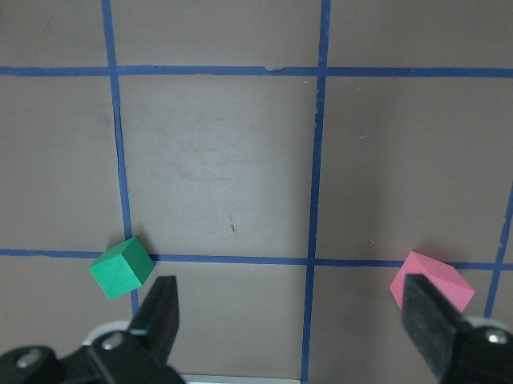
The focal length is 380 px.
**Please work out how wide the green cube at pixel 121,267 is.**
Around 6.8 centimetres.

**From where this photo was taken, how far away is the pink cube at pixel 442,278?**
Around 43.0 centimetres.

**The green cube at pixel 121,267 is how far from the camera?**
Around 44.5 centimetres.

